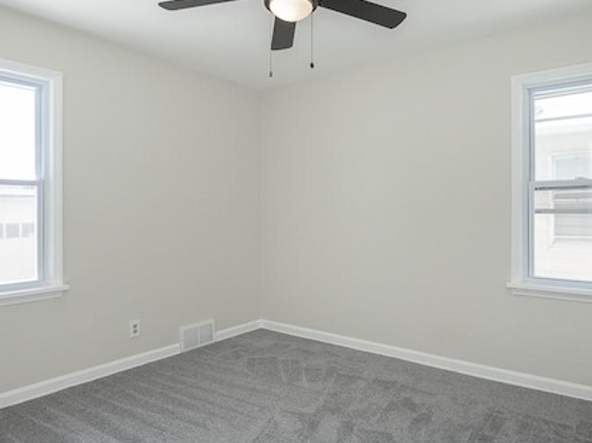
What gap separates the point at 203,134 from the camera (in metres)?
4.24

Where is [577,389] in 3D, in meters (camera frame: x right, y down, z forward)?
(1.94, 1.16, 2.89)

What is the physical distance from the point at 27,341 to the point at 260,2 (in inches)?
110

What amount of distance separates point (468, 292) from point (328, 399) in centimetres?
138

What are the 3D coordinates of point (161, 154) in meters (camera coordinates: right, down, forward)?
(-1.17, -0.60, 3.91)

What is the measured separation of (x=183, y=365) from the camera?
3.71m

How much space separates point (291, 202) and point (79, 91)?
7.05 feet

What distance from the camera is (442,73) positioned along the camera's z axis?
3.45m

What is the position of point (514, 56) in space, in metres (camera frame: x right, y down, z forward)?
(1.63, -1.24, 3.11)

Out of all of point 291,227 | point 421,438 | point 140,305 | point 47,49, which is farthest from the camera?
point 291,227

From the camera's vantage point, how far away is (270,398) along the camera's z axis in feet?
10.00

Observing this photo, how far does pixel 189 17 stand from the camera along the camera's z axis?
3.03m

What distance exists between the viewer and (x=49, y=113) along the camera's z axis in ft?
10.7

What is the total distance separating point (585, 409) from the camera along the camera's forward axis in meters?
2.71

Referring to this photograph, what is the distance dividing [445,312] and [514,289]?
1.93ft

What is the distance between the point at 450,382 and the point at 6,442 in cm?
286

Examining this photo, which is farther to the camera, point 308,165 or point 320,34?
point 308,165

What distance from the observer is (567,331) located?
116 inches

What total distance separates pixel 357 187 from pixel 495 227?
131 centimetres

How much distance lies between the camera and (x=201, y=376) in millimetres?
3450

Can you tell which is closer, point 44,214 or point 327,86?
point 44,214

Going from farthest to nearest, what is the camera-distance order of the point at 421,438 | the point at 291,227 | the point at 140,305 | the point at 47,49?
the point at 291,227 > the point at 140,305 > the point at 47,49 > the point at 421,438

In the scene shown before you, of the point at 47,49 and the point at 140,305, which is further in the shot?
the point at 140,305
